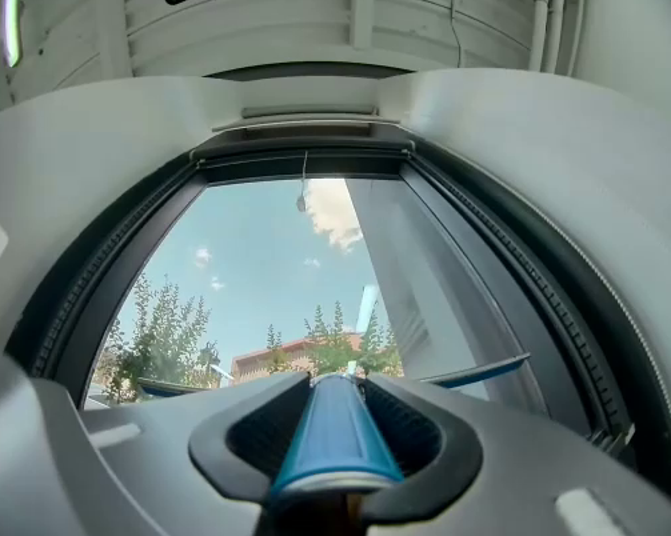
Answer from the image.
Estimate the distance that separates the surface at [468, 222] and the surface at [398, 203]. Give it in cm. Return JSON.
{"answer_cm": 25}
How far does the surface at [398, 203] lie from the point of view of this shot (cm)? Return JSON.
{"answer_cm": 55}
Range to the surface at [288, 383] (cm)? Return JSON.
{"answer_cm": 9}
Depth to the surface at [468, 222], please. Give it in cm. Return JSON.
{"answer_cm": 33}
which is deeper the surface at [340, 98] or the surface at [495, 172]
Return JSON.
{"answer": "surface at [340, 98]"}
How far is the surface at [367, 168] from me, looking through this camera (cm)? Return JSON.
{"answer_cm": 59}
